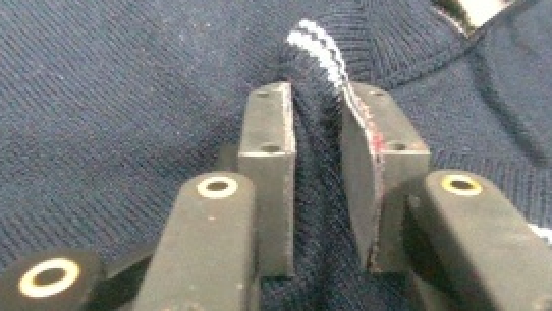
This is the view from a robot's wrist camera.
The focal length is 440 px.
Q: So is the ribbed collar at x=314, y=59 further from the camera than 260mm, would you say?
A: No
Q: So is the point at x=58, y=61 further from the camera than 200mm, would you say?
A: No
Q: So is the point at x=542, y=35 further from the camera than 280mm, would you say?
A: No
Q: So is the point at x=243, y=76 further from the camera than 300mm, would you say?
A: No
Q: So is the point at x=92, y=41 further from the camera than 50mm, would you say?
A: Yes
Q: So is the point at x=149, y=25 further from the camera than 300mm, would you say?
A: No
